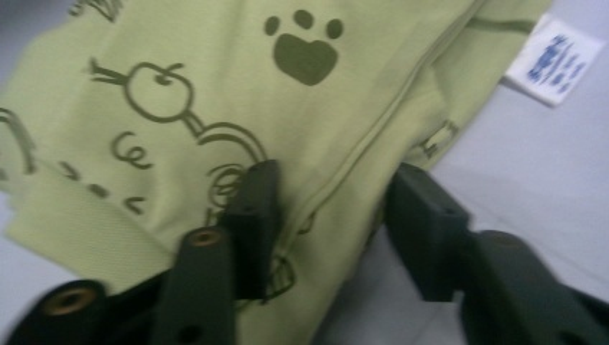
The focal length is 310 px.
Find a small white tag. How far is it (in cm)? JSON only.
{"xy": [559, 53], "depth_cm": 10.7}
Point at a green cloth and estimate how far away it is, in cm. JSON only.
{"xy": [171, 91], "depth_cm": 10.2}
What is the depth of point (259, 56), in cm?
10.4
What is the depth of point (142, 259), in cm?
9.2
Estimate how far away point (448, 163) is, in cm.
11.0
